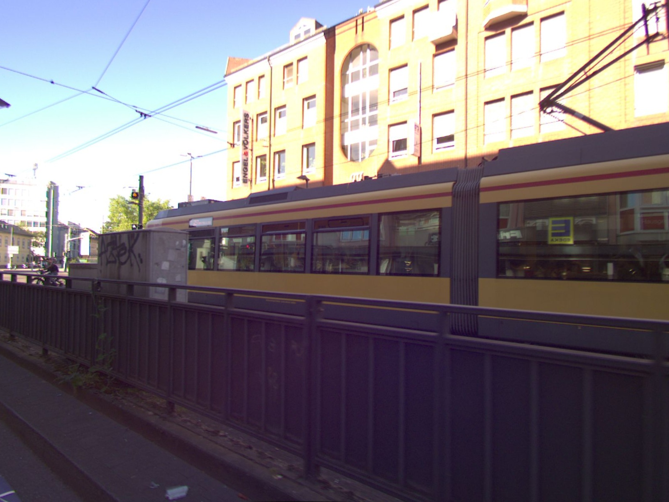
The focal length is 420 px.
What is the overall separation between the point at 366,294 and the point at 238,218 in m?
4.61

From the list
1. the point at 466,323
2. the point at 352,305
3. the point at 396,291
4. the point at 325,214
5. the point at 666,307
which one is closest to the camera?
the point at 666,307

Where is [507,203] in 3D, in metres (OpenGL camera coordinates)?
(2.85, 0.76, -7.12)

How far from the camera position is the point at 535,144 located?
724cm

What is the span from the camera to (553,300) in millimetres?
6640

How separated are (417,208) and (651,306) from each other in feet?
12.4

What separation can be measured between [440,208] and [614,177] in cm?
259

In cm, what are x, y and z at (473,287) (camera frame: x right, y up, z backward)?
(241, -62, -748)

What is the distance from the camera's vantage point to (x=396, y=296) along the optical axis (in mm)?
8266

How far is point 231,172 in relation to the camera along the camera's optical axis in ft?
111

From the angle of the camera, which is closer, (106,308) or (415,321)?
(415,321)

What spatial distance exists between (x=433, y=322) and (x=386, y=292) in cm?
110

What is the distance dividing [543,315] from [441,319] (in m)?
1.65

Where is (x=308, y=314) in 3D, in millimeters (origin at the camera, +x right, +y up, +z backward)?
(-607, -1420, -9612)

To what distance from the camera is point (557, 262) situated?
6610 millimetres

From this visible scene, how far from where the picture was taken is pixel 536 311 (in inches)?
268

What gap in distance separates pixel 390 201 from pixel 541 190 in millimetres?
2705

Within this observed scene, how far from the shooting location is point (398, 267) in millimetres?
8487

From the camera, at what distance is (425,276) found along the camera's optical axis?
792 centimetres

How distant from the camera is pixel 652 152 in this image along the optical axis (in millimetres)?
6221

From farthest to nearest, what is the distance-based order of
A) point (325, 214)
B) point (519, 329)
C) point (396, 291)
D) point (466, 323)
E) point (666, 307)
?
point (325, 214)
point (396, 291)
point (466, 323)
point (519, 329)
point (666, 307)

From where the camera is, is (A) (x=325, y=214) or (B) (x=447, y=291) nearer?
(B) (x=447, y=291)
